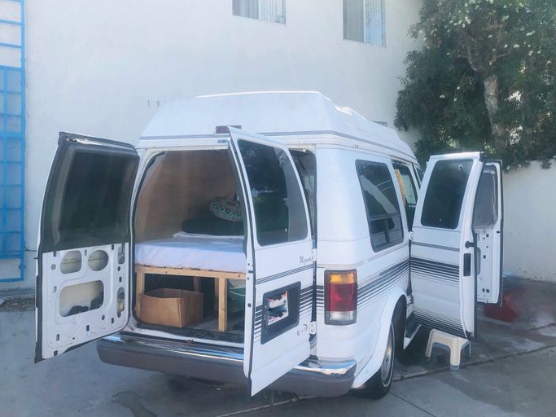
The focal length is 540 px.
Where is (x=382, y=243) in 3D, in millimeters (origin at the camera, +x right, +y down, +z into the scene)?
(842, 286, 4339)

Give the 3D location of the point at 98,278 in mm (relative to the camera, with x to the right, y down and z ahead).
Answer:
(-1305, 508, 3963)

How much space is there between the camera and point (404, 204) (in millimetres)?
5348

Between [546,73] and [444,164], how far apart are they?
5.24 meters

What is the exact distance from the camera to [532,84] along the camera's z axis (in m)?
9.14

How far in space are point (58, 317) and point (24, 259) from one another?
4532 millimetres

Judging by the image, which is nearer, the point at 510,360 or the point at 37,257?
the point at 37,257

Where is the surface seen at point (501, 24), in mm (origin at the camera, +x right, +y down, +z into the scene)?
(3838, -3158, 9182)

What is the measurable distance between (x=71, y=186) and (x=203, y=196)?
1.97m

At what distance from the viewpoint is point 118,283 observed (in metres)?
4.11

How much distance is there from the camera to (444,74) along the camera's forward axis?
10741 mm

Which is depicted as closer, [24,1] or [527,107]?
[24,1]

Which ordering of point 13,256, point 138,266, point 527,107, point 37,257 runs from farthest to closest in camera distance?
point 527,107 > point 13,256 > point 138,266 > point 37,257

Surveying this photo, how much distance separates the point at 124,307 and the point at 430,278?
280 centimetres

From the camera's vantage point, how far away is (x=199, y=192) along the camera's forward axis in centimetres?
558

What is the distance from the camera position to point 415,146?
11589 millimetres

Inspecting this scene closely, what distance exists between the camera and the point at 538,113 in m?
9.26

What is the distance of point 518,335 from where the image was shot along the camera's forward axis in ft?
22.0

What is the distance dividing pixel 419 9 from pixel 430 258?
25.6 ft

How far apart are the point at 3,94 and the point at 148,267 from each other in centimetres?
469

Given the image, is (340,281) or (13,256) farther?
(13,256)

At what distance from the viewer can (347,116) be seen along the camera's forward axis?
4202 millimetres

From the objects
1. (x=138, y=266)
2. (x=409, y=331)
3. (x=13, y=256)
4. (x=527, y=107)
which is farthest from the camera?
(x=527, y=107)
